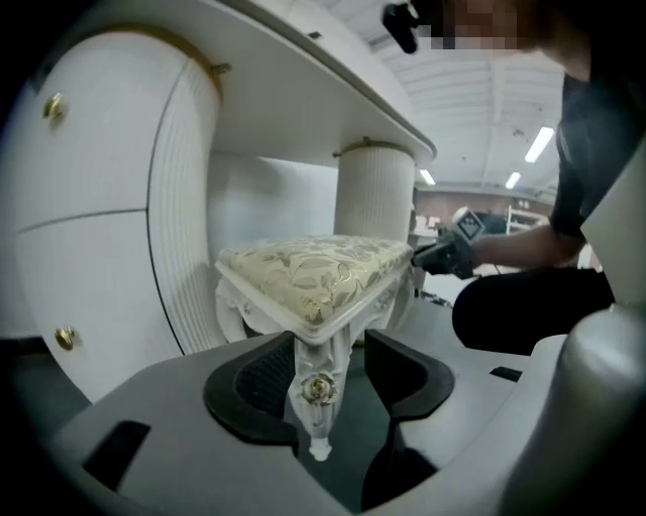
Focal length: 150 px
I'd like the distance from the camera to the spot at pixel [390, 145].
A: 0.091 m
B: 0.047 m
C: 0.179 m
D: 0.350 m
D: 0.350 m
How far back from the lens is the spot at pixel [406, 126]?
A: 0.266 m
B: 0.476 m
A: 0.266 m
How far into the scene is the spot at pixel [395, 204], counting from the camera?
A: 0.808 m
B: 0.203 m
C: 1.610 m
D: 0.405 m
D: 0.405 m
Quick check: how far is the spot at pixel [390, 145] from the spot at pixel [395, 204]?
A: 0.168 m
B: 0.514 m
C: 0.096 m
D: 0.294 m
A: 0.168 m
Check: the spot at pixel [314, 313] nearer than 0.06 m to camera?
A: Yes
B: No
B: No
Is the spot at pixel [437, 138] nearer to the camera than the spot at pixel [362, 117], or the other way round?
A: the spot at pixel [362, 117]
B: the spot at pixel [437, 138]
A: the spot at pixel [362, 117]
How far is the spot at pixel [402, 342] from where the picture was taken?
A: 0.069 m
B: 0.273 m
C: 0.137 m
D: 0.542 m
A: 0.069 m
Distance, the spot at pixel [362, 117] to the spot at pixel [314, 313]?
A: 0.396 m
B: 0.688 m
A: 0.396 m
